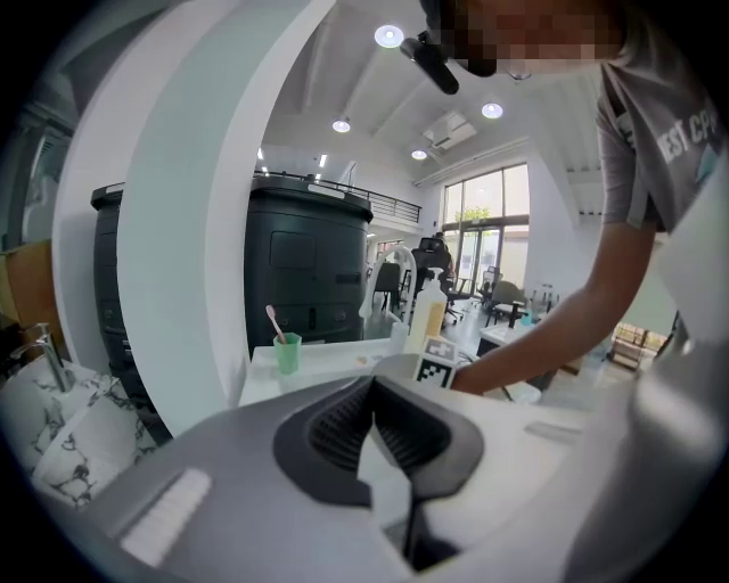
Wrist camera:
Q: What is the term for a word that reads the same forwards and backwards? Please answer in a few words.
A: A palindrome
Q: If I'm looking through this camera, how far away is pixel (522, 256)?
A: 3.71 m
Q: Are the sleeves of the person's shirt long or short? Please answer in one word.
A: Short
Q: What distance is there between the toothbrush at (272, 319) and pixel (522, 256)?
A: 5.62 m
Q: What's the camera's distance to the toothbrush at (272, 319)?
A: 0.42 m
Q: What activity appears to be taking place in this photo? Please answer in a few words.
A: Handling items at a washbasin
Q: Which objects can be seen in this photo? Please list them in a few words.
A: Toothbrush, green cup, pump bottle, taps, marble-patterned basin, chairs
